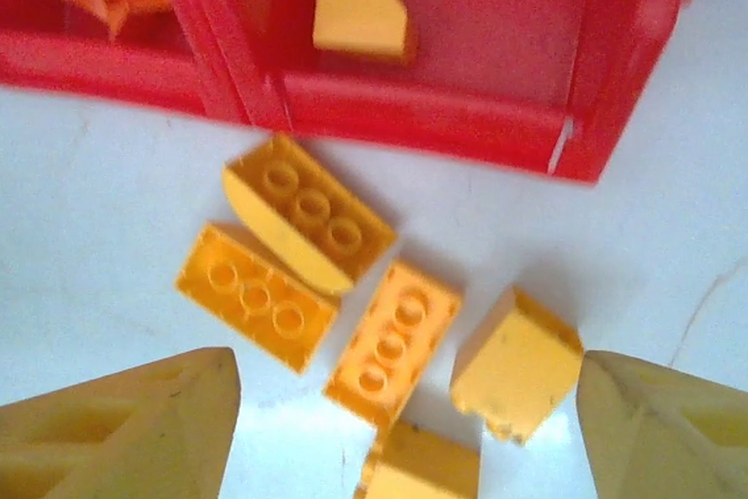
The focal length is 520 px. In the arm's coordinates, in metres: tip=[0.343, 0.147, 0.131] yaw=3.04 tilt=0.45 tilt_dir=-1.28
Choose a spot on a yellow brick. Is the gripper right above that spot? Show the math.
Yellow brick: at (411, 466)
Going straight down, the gripper lands at: (459, 257)
Offset right in the image ≈ -0.014 m
Offset up in the image ≈ -0.075 m
Image right, in the arm's axes = (cos(yaw), sin(yaw)) = (cos(3.04), sin(3.04)) = (-0.995, 0.101)
Image up, in the arm's axes = (-sin(yaw), cos(yaw)) = (-0.101, -0.995)
Move = offset right * image right + offset up * image up = -0.014 * (-0.995, 0.101) + (-0.075) * (-0.101, -0.995) = (0.022, 0.073) m
Target = tip + move = (0.343, 0.147) + (0.022, 0.073) = (0.365, 0.220) m
Distance to move = sqrt(0.022^2 + 0.073^2) = 0.076 m
Lined up (within 0.02 m)? 0.076 >= 0.02, so no
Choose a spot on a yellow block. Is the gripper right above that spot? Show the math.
Yellow block: at (294, 206)
Going straight down, the gripper lands at: (459, 257)
Offset right in the image ≈ -0.060 m
Offset up in the image ≈ 0.022 m
Image right, in the arm's axes = (cos(yaw), sin(yaw)) = (cos(3.04), sin(3.04)) = (-0.995, 0.101)
Image up, in the arm's axes = (-sin(yaw), cos(yaw)) = (-0.101, -0.995)
Move = offset right * image right + offset up * image up = -0.060 * (-0.995, 0.101) + 0.022 * (-0.101, -0.995) = (0.057, -0.028) m
Target = tip + move = (0.343, 0.147) + (0.057, -0.028) = (0.400, 0.119) m
Distance to move = sqrt(0.057^2 + (-0.028)^2) = 0.064 m
Lined up (within 0.02 m)? 0.064 >= 0.02, so no
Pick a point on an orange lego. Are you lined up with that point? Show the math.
Orange lego: at (411, 314)
Going straight down, the gripper lands at: (459, 257)
Offset right in the image ≈ -0.018 m
Offset up in the image ≈ -0.022 m
Image right, in the arm's axes = (cos(yaw), sin(yaw)) = (cos(3.04), sin(3.04)) = (-0.995, 0.101)
Image up, in the arm's axes = (-sin(yaw), cos(yaw)) = (-0.101, -0.995)
Move = offset right * image right + offset up * image up = -0.018 * (-0.995, 0.101) + (-0.022) * (-0.101, -0.995) = (0.020, 0.020) m
Target = tip + move = (0.343, 0.147) + (0.020, 0.020) = (0.363, 0.167) m
Distance to move = sqrt(0.020^2 + 0.020^2) = 0.028 m
Lined up (within 0.02 m)? 0.028 >= 0.02, so no
